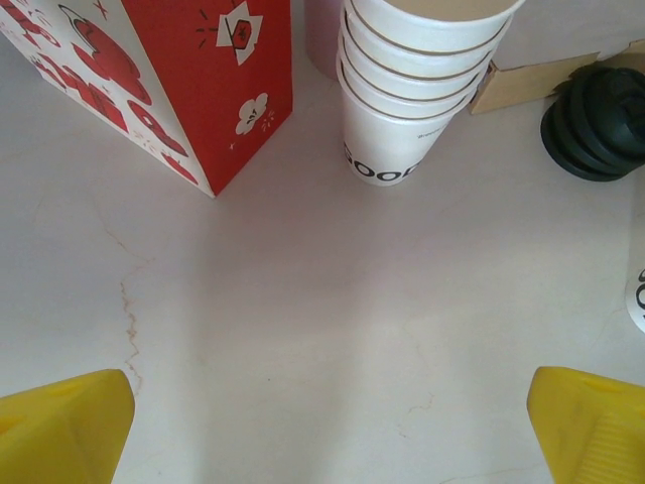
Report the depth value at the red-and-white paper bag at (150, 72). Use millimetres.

197

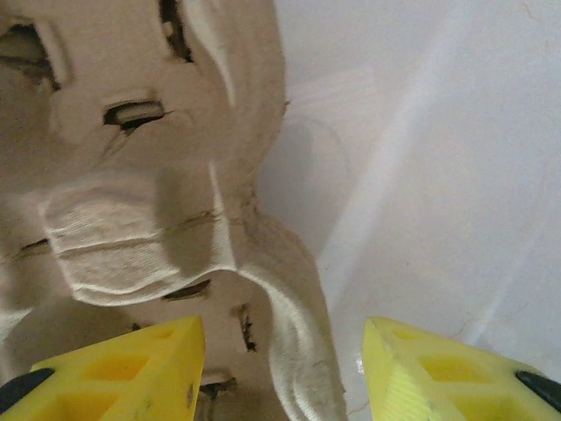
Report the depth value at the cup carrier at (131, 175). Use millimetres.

89

